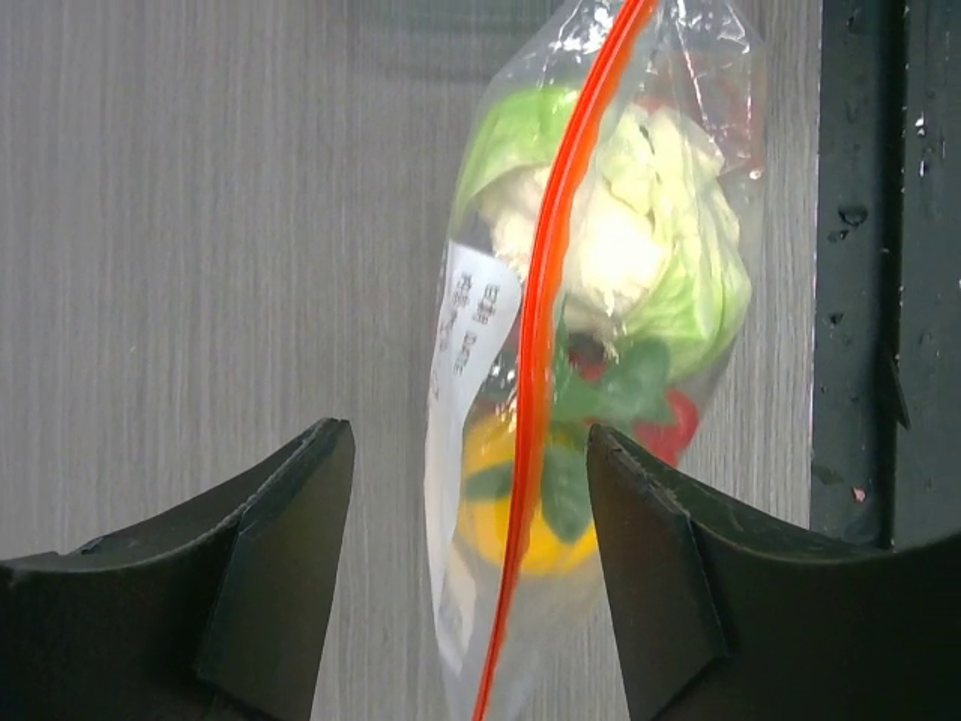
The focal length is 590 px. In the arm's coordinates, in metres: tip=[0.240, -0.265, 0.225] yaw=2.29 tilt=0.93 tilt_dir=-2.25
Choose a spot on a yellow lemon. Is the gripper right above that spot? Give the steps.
Yellow lemon: at (488, 443)
Spot straight below the gripper: (501, 424)
Gap right in the image ≈ -0.005 m
Gap up in the image ≈ -0.007 m
Image right, in the arm's axes = (cos(yaw), sin(yaw)) = (cos(2.29), sin(2.29)) = (-0.659, 0.752)
Image up, in the arm's axes = (-sin(yaw), cos(yaw)) = (-0.752, -0.659)
Move = gap right × image right + gap up × image up = -0.005 × (-0.659, 0.752) + (-0.007) × (-0.752, -0.659) = (0.009, 0.001) m
Goal = tip + move = (0.240, -0.265) + (0.009, 0.001) = (0.249, -0.264) m
Distance to move = √(0.009² + 0.001²) = 0.009 m
Lined up (within 0.02 m)? 0.009 < 0.02, so yes
